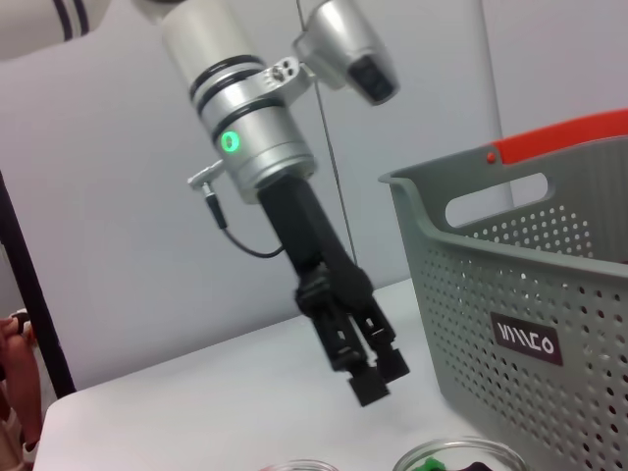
From the camera's viewpoint, the closer of the point at (200,250) and the point at (564,405) is the point at (564,405).
The camera is separated from the point at (329,183) by 79.9 centimetres.
The depth of the point at (101,269) is 74.1 centimetres.
Of the point at (91,149) and the point at (453,429), the more remote from the camera is the point at (91,149).
